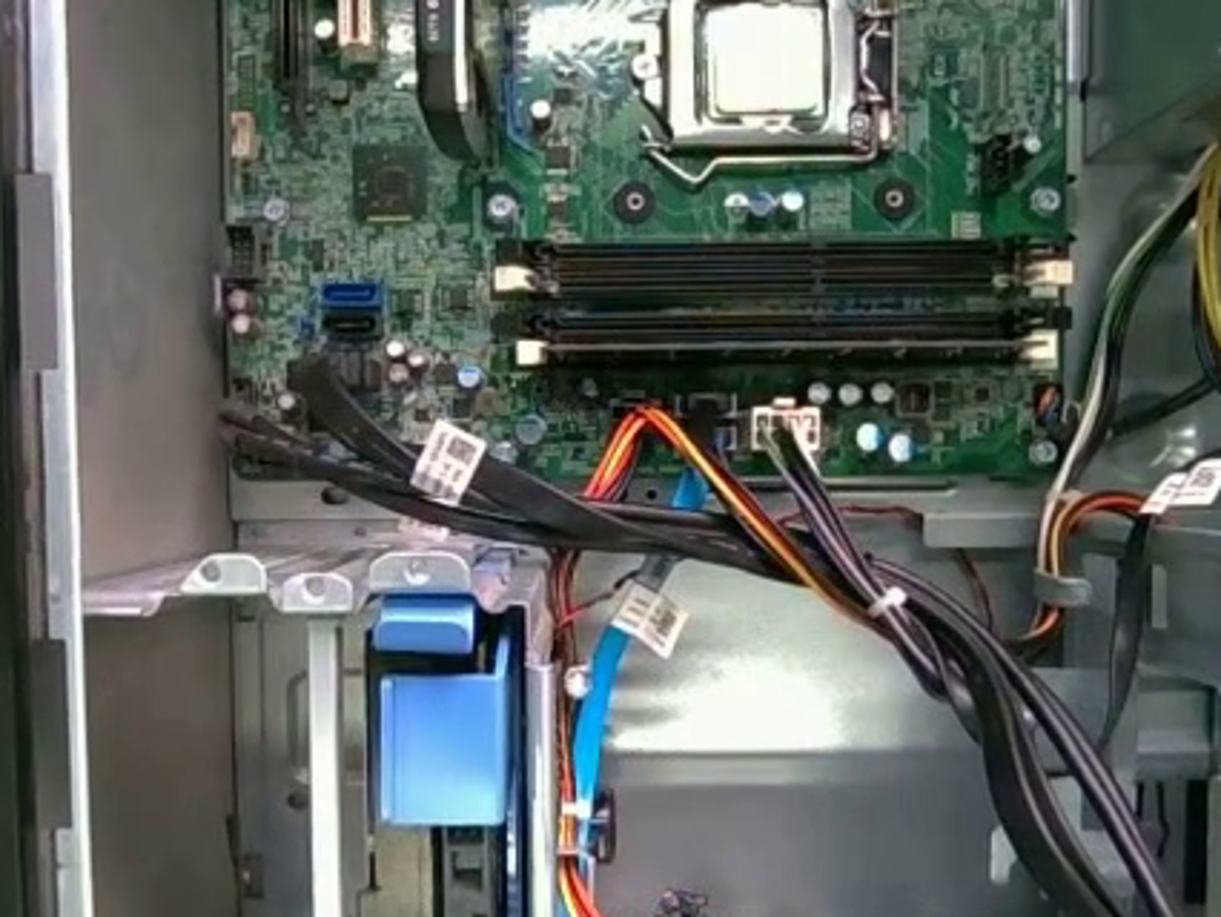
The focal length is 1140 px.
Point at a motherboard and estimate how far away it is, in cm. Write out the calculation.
Pixel: (620, 118)
Edges: (230, 153), (1064, 153)
Apparent size = 1064 - 230 = 834 px
Physical size ≈ 24.1 cm
Depth = focal length * physical size / apparent size = 1140 * 24.1 / 834 = 32.9 cm
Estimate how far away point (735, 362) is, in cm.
32.6
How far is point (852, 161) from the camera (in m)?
0.325
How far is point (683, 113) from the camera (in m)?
0.324
